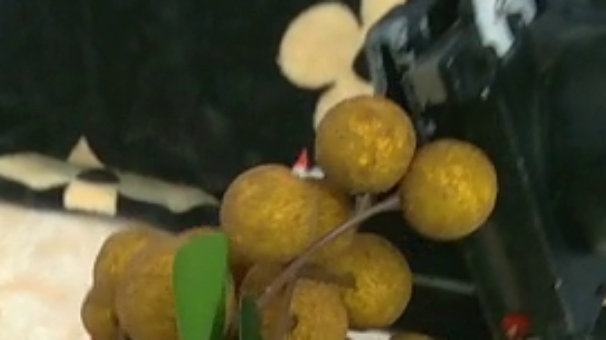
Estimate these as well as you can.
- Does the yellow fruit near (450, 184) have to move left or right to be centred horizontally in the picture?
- left
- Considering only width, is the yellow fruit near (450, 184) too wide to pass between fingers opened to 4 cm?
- no
